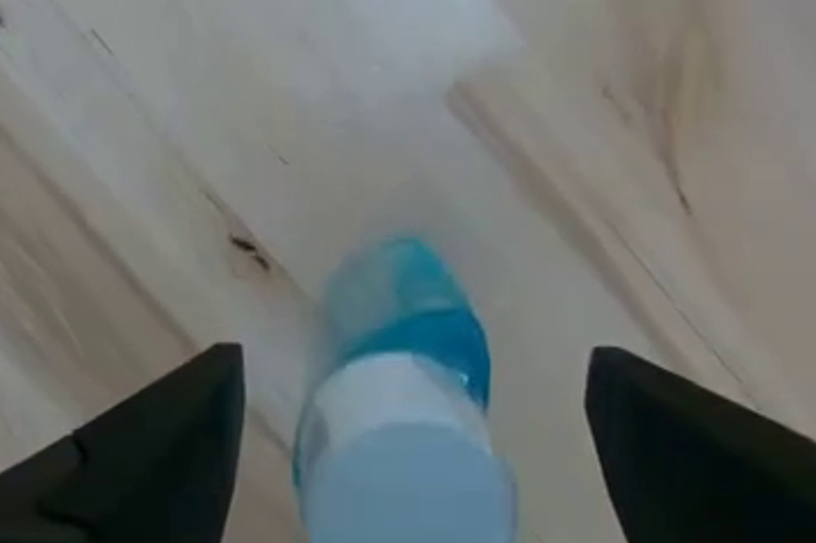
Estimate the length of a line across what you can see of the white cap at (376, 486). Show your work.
Actual size ~ 2.1 cm
Edges: (301, 490), (510, 480)
Size in pixels = sqrt((510 - 301)**2 + (490 - 480)**2) = 209 px
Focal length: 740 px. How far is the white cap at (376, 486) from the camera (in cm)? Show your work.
Depth = focal length * actual size / size in pixels = 740 * 2.1 / 209 = 7.4 cm
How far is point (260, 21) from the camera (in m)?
0.153
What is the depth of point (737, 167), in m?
0.154
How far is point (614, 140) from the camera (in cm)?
15.4
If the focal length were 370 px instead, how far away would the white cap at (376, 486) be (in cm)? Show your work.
Depth = focal length * actual size / size in pixels = 370 * 2.1 / 209 = 3.7 cm
